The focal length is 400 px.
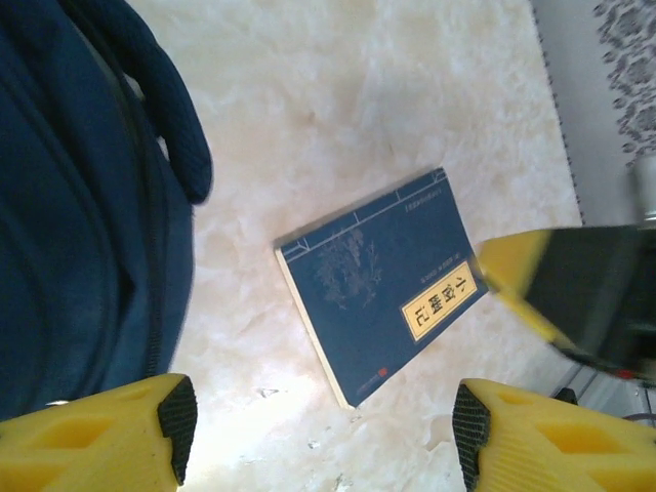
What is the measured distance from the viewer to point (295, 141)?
0.937 feet

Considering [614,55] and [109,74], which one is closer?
[109,74]

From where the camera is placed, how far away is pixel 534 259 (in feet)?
0.605

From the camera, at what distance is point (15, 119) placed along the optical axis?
132 millimetres

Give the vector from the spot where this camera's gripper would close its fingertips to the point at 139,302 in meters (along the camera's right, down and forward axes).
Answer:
(-0.077, -0.012, 0.076)

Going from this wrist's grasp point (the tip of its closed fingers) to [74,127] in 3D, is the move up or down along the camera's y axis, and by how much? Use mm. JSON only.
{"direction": "up", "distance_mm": 79}

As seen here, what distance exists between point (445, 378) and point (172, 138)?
303 millimetres

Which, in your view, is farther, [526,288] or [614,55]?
[614,55]

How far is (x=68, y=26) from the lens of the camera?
0.476ft

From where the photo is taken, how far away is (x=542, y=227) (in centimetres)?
47.4

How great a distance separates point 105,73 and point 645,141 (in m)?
0.621

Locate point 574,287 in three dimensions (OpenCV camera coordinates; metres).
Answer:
(0.111, 0.017, 0.175)

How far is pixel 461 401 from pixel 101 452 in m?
0.071

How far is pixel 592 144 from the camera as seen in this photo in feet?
1.829

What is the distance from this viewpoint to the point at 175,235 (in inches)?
7.43

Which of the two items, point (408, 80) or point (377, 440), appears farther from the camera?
point (408, 80)

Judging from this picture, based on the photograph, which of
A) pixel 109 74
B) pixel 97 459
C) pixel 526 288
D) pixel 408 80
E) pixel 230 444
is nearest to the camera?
pixel 97 459

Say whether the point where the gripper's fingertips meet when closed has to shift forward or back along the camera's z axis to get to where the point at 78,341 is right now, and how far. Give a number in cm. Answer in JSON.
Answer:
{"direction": "forward", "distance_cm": 5.4}

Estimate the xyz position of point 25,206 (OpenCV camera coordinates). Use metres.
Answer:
(-0.099, -0.014, 0.133)

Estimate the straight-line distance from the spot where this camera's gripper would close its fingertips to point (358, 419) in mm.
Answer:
231

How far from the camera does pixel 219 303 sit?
248mm

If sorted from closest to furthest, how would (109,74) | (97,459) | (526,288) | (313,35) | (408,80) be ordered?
(97,459)
(109,74)
(526,288)
(313,35)
(408,80)

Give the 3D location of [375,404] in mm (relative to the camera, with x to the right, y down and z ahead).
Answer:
(42, 121, 313)

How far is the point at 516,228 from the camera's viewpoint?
1.450ft

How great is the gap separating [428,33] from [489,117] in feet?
0.365

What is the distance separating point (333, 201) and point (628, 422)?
0.246 m

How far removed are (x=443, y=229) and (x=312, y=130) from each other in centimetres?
14.6
